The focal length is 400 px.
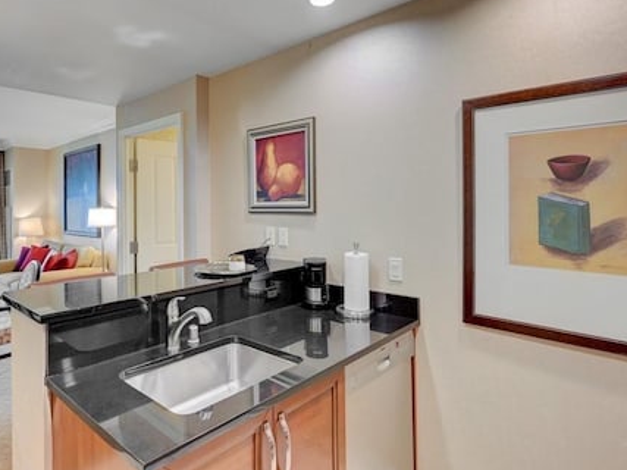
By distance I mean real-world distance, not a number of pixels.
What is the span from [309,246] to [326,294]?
0.31 meters

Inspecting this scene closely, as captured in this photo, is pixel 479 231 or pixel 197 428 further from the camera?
pixel 479 231

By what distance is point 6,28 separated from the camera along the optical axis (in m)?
1.78

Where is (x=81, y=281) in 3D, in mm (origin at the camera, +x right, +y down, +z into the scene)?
(-1064, 213, 1694)

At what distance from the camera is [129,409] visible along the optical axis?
1085 millimetres

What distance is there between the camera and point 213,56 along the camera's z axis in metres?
2.39

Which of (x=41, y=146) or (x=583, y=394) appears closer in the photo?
(x=583, y=394)

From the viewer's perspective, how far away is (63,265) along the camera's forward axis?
5063 millimetres

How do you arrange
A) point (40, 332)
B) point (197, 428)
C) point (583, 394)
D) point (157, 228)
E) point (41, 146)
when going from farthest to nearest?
point (41, 146), point (157, 228), point (583, 394), point (40, 332), point (197, 428)

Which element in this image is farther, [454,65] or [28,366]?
[454,65]

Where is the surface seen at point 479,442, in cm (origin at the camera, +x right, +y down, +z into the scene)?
(68, 87, 188)

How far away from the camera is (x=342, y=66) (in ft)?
7.00

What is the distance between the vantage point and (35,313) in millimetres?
1174

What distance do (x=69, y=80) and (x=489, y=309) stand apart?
9.80 feet

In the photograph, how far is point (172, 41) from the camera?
2135 millimetres

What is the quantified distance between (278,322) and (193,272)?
0.50 m

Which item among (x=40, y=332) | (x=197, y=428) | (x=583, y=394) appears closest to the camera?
(x=197, y=428)

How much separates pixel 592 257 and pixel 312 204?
125 cm

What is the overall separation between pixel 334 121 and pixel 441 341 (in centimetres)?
122

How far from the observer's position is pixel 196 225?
9.37ft

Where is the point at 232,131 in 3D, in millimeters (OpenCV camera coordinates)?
(-571, -722, 2666)

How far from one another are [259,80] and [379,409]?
198cm

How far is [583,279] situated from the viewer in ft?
5.31
